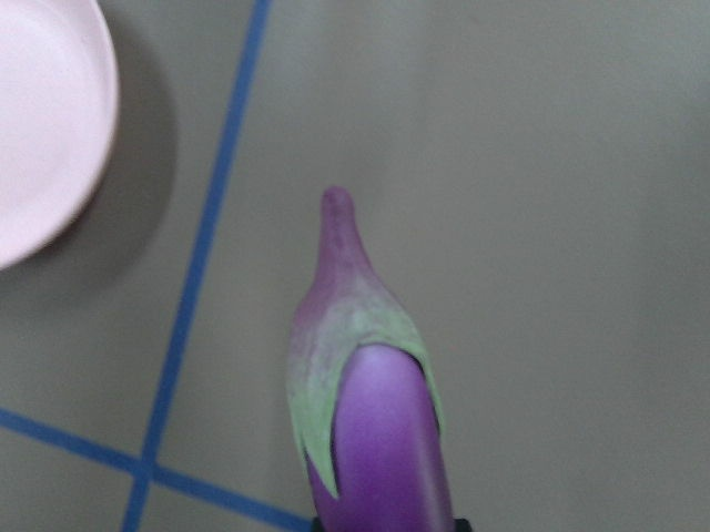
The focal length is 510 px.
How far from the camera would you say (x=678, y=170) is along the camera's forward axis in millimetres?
277

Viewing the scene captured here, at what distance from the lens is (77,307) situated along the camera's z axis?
0.982 feet

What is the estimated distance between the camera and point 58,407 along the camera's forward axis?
0.299 meters

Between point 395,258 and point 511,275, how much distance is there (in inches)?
2.53

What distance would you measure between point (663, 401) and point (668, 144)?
0.138 meters

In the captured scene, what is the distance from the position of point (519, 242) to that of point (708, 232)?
99 millimetres

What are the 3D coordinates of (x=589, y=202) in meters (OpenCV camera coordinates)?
(0.128, -0.036, 0.280)

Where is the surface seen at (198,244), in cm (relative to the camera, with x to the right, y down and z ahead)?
(-9.0, -1.4, 29.5)

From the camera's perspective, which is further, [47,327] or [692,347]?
[47,327]

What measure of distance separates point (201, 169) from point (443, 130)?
13.9cm

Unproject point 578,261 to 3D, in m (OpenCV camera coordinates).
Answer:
(0.121, -0.004, 0.279)

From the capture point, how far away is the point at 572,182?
11.06 inches

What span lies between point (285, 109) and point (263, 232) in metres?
0.071

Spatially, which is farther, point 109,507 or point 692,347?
point 109,507

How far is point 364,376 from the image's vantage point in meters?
0.117

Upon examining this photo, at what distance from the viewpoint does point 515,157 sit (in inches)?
11.17

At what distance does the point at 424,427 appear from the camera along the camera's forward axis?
11.4 centimetres

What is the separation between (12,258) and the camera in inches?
11.34

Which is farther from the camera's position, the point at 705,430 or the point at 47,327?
the point at 47,327

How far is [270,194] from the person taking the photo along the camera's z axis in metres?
0.293

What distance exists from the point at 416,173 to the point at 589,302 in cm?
11.7
